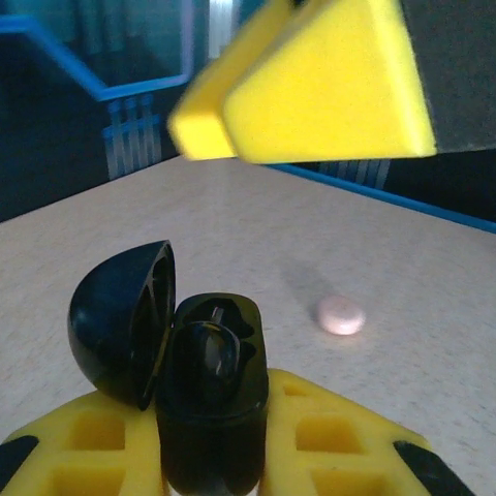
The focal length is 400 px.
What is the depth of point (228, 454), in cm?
6.4
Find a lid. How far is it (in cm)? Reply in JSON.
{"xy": [122, 304], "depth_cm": 6.7}
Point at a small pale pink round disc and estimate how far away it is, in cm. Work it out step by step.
Pixel: (340, 315)
Edges: (317, 315), (364, 315)
Span in pixels = 364 - 317 = 47 px
Real span ~ 4.7 cm
Distance from the camera = focal length * real span / span in pixels = 400 * 4.7 / 47 = 40.0 cm
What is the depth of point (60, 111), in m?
0.605
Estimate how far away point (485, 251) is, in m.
0.546
